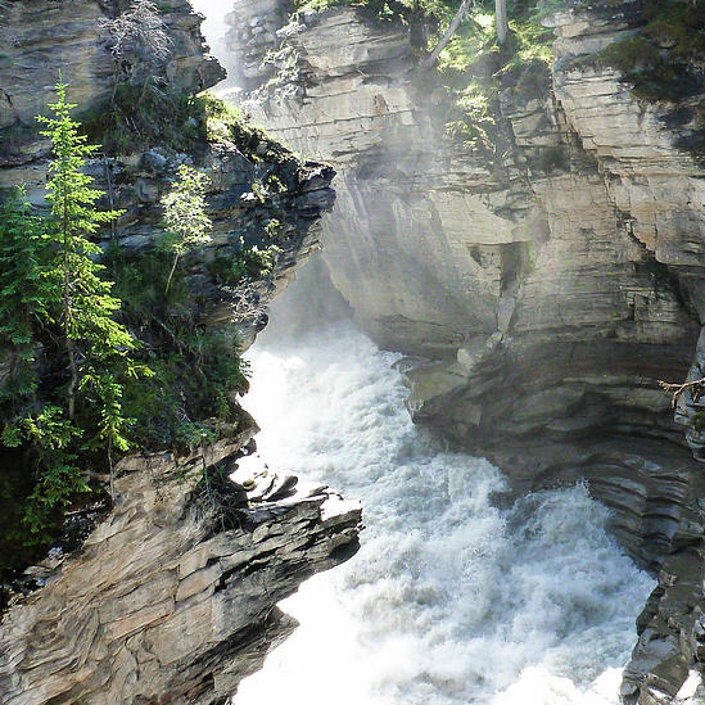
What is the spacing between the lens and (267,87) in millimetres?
29458

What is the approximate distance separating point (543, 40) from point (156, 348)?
60.5ft

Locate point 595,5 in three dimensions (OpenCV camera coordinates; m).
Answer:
(7.48, -10.72, 20.79)

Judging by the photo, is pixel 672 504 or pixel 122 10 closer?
pixel 122 10

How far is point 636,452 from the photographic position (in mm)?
23970

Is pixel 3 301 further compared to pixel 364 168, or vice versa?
pixel 364 168

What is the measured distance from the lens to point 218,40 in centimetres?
3596

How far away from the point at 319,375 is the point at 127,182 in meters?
17.0

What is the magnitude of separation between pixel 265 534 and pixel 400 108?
17477 mm

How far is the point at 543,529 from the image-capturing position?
23606mm

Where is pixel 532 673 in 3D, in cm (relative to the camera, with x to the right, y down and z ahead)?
(473, 843, 1928)

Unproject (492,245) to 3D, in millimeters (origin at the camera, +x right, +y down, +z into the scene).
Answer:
(5128, -3967, 25398)

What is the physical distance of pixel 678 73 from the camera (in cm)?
1988

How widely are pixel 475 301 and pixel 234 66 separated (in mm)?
18529

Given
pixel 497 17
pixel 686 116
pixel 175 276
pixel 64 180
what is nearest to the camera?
pixel 64 180

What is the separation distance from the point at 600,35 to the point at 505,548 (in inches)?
645

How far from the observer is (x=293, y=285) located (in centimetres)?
3516

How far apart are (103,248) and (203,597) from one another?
25.2ft

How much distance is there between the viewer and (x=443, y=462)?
26.2 metres

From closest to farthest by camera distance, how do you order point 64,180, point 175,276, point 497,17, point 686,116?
point 64,180
point 175,276
point 686,116
point 497,17

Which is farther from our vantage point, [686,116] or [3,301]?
[686,116]

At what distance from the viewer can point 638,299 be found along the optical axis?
23571 millimetres

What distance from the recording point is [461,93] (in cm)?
2515
